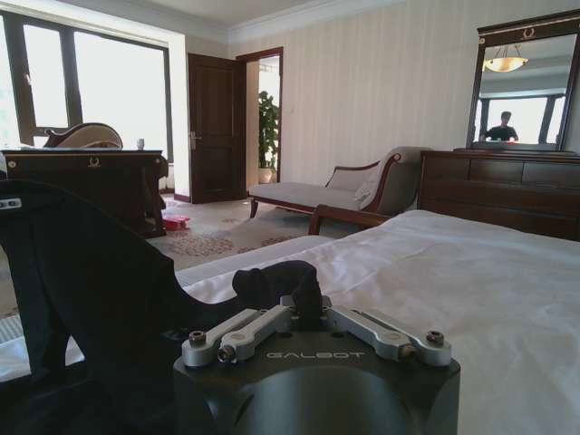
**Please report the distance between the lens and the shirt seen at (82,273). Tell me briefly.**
Seen from the camera, the shirt seen at (82,273) lies at a depth of 36.1cm.

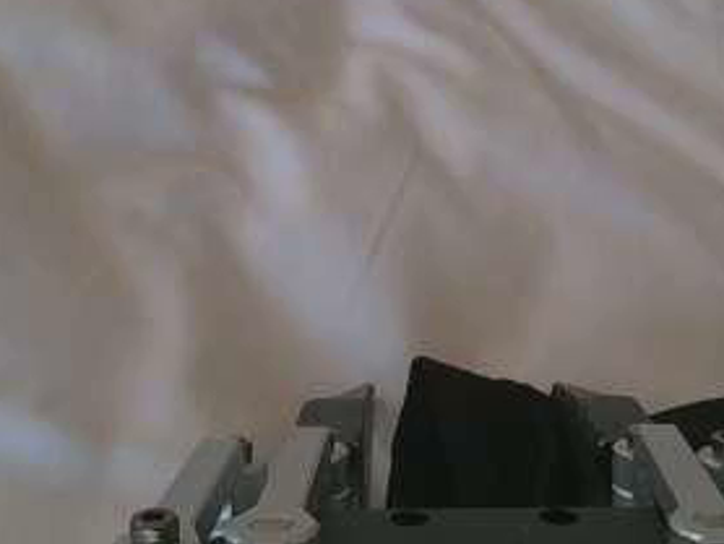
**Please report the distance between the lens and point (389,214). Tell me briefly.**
Seen from the camera, point (389,214) lies at a depth of 25.9cm.

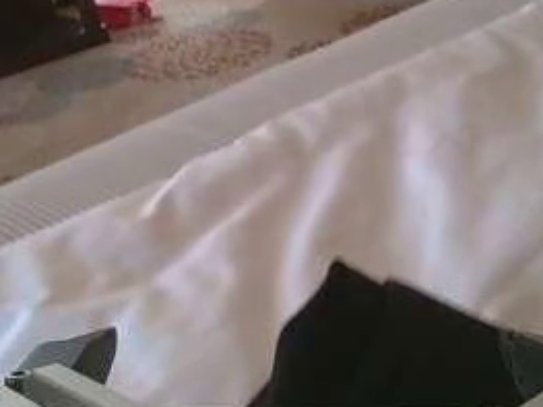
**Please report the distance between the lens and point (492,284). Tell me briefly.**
Seen from the camera, point (492,284) lies at a depth of 36.6cm.

